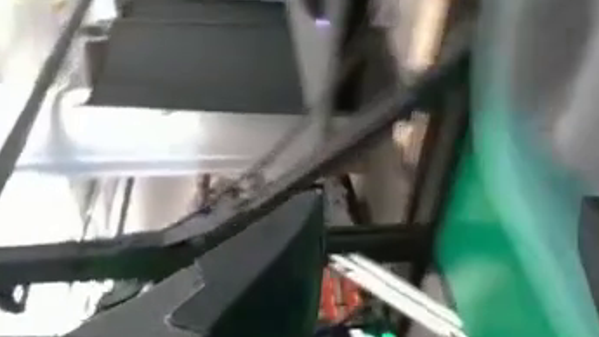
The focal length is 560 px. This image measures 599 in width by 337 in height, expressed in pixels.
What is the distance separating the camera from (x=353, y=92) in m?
0.850

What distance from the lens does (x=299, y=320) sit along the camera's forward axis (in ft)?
0.316

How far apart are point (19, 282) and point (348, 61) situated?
0.483 m

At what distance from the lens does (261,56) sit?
315.1cm

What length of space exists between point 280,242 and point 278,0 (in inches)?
139.27

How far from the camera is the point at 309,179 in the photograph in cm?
50.8

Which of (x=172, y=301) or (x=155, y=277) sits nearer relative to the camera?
(x=172, y=301)

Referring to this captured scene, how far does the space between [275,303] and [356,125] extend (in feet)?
1.332

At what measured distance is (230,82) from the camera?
3.039 metres

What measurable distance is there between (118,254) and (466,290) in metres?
0.314

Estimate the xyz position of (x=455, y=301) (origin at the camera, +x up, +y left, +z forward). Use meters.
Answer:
(-0.126, -0.149, 0.530)

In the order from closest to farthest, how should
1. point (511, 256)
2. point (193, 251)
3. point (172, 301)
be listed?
1. point (172, 301)
2. point (511, 256)
3. point (193, 251)

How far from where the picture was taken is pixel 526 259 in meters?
0.389

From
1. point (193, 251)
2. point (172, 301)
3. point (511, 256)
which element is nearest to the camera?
point (172, 301)

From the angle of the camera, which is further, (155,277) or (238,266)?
(155,277)

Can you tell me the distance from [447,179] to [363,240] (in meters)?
0.104

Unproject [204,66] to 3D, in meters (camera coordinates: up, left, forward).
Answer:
(0.543, 0.490, 3.095)

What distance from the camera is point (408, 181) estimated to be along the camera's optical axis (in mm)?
602

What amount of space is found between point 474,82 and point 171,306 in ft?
1.389

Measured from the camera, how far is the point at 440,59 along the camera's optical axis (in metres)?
0.445

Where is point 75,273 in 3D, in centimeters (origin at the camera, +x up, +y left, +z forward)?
(-9.1, 19.3, 55.1)

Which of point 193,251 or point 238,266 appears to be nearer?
point 238,266

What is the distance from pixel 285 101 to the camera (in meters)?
2.997
